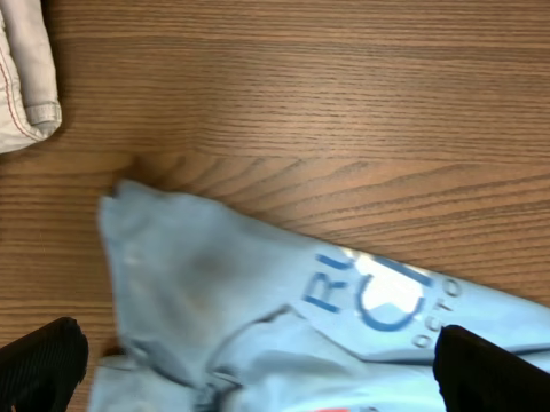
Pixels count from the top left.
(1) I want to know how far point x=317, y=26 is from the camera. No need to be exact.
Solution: approx. 11 inches
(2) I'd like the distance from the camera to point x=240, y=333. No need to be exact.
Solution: approx. 12 inches
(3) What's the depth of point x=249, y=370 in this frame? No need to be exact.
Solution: approx. 12 inches
